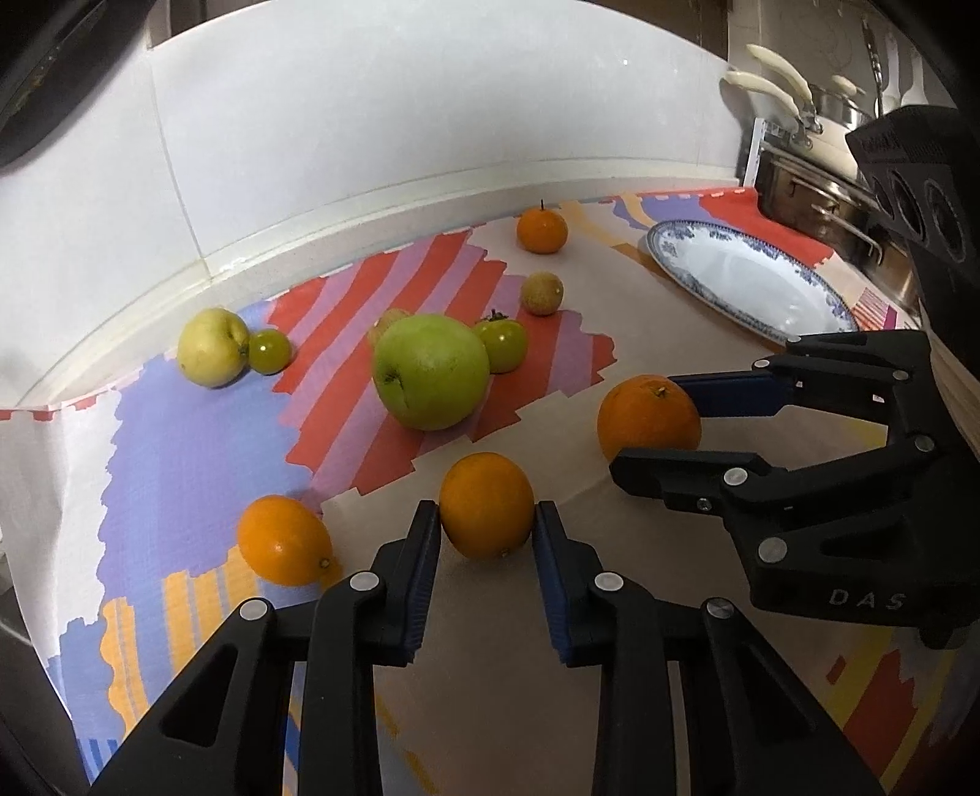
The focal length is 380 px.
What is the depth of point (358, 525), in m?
0.14
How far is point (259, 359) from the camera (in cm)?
18.6
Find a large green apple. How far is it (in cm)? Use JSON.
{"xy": [430, 368], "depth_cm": 13.8}
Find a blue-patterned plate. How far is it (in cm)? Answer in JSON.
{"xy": [750, 280], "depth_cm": 25.8}
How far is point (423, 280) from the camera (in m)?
0.26
